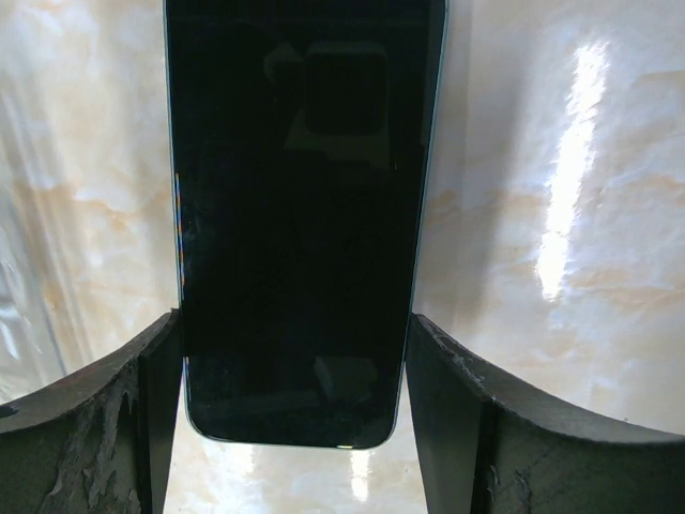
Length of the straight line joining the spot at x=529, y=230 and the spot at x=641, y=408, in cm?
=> 7.7 cm
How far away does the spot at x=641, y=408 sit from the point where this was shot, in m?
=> 0.163 m
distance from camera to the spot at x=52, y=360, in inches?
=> 8.8 in
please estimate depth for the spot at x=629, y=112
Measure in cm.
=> 12.5 cm
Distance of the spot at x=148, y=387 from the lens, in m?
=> 0.097 m
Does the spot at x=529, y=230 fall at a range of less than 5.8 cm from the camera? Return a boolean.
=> False
